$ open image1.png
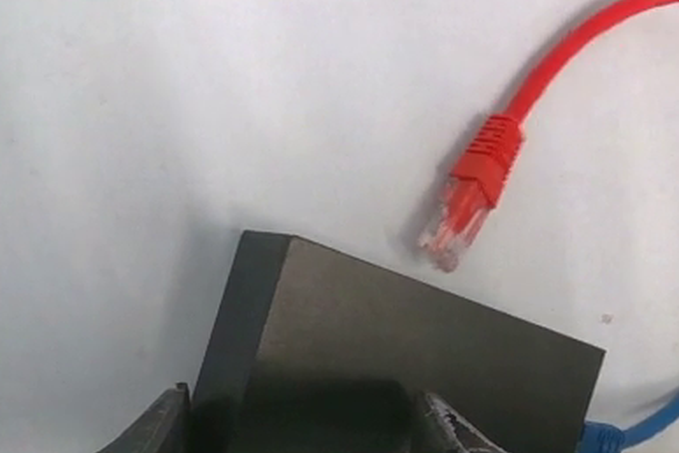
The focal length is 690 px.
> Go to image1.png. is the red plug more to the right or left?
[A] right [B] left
A
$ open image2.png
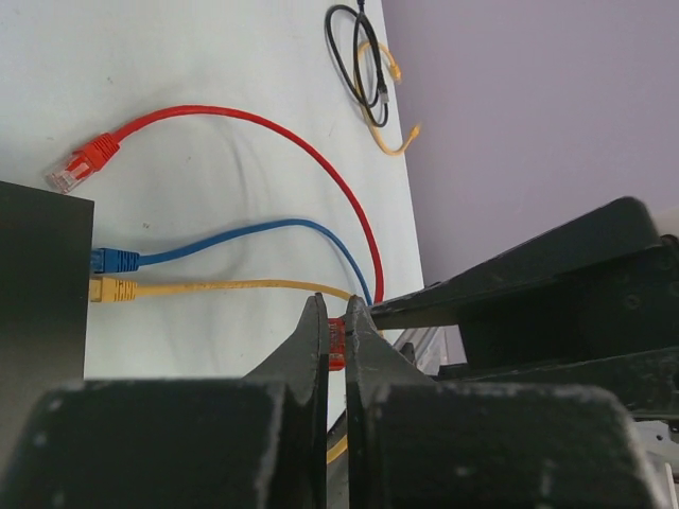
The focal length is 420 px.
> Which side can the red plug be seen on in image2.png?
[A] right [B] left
B
